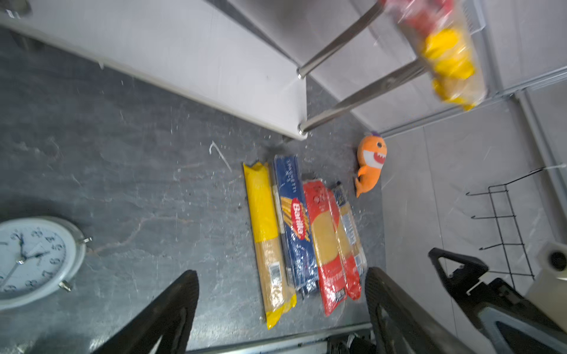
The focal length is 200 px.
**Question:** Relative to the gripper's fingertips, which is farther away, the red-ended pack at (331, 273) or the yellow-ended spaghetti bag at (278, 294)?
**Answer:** The red-ended pack

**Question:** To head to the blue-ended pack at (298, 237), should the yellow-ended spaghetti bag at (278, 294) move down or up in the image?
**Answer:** Up

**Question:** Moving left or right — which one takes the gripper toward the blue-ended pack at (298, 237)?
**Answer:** Right

